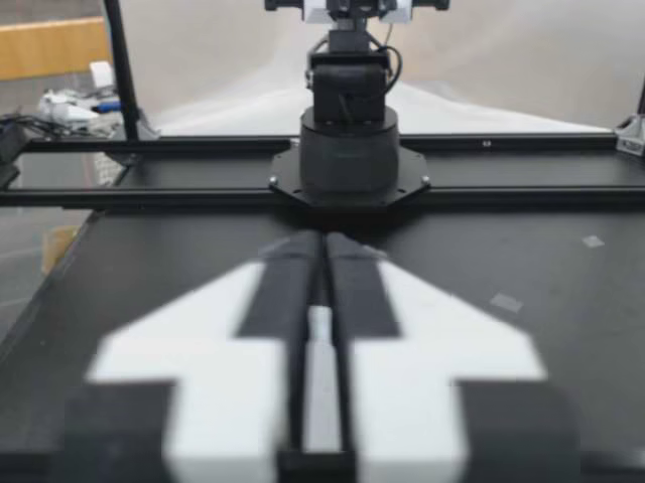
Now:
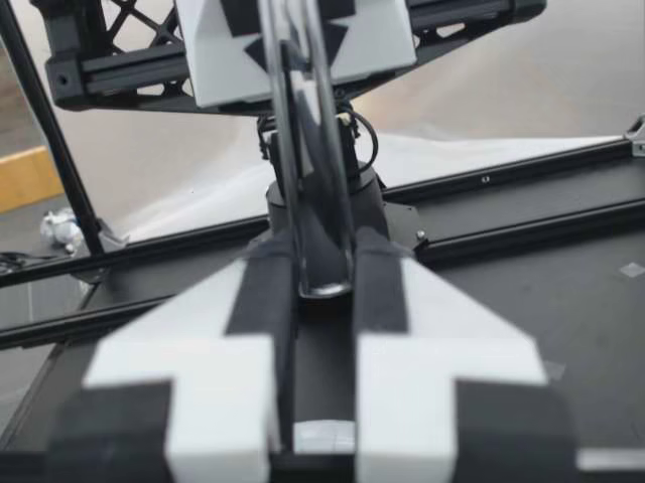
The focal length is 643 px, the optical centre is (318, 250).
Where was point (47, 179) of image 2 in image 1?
[49, 56]
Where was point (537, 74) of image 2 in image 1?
[552, 59]
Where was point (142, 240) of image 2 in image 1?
[174, 136]
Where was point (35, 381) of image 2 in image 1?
[77, 237]
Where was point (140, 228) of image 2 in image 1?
[172, 125]
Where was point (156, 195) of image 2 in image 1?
[191, 97]
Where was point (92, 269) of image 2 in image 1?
[125, 152]
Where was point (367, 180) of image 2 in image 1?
[389, 124]
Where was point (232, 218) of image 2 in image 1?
[256, 132]
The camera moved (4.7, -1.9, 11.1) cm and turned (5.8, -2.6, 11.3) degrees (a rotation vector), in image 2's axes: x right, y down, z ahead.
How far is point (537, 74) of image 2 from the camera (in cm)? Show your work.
Same point in image 1: (552, 59)
Lens distortion: small
Without the rotation = (552, 59) rotated by (-5.8, 2.6, -11.3) degrees = (543, 81)
Disparity in y = 81 - 74 = 7 px, too small to triangulate
Depth by eye ≈ 91.1 cm
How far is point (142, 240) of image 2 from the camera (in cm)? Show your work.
Same point in image 1: (174, 136)
Lens distortion: small
Without the rotation = (174, 136) rotated by (-5.8, 2.6, -11.3) degrees = (193, 229)
Disparity in x = 193 - 142 = 51 px
Pixels from centre = 193 - 318 = -125 px
Depth = (focal length × move right - pixels from centre × move ahead) / disparity = (643 × 4.7 - (-125) × 11.1) / 51 = (3022.1 - (-1387.5)) / 51 = 4409.6 / 51 = 86.5 cm
